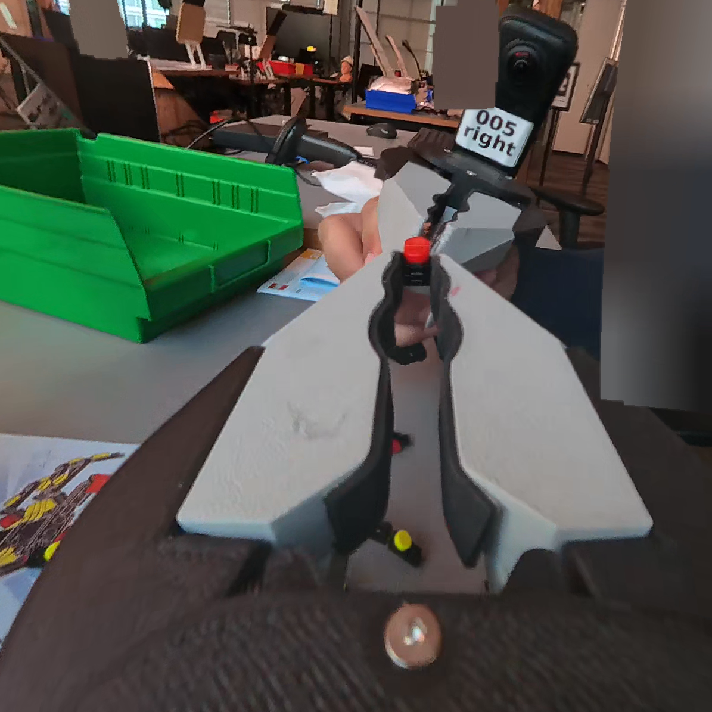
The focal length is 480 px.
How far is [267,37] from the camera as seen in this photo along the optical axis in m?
4.12

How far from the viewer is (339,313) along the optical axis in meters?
0.11

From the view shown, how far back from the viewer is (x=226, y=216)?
51.9 cm

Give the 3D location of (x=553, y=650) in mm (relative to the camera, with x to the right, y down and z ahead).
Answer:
(21, 29, 50)

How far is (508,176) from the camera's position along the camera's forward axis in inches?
10.30

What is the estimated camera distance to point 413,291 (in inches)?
9.03

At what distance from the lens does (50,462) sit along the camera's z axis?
274 millimetres

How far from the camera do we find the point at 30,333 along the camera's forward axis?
37.9cm

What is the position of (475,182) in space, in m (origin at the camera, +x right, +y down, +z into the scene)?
(0.064, -0.093, 0.234)

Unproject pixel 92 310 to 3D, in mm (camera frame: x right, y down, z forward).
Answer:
(-185, -39, 374)

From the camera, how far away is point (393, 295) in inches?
4.57

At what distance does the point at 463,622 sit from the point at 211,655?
0.085ft

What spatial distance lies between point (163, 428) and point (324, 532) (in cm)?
3.2

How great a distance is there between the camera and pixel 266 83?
404.3 cm
